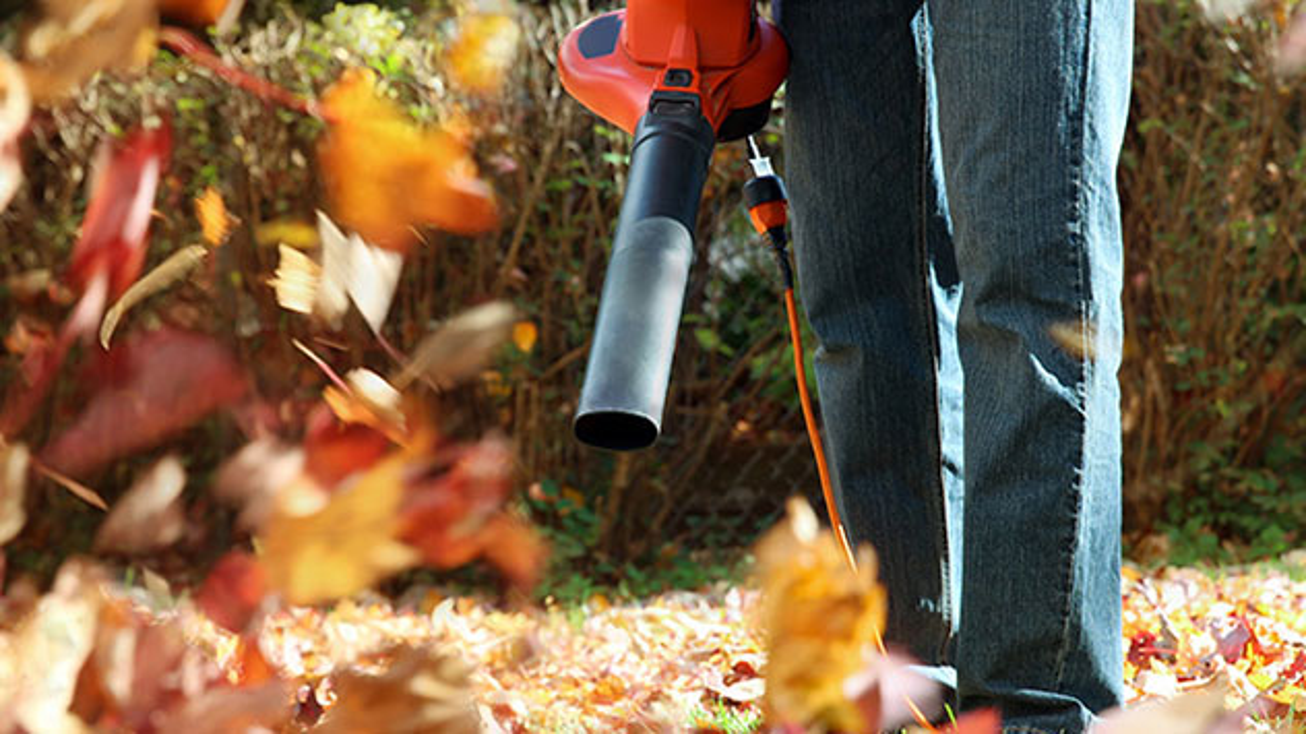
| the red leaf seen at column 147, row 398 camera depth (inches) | 31.8 |
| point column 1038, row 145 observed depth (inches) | 53.3 |
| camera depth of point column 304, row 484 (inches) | 30.8 |
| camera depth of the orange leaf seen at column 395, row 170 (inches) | 35.8 |
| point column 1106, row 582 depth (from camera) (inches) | 53.4 |
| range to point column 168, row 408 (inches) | 32.3 |
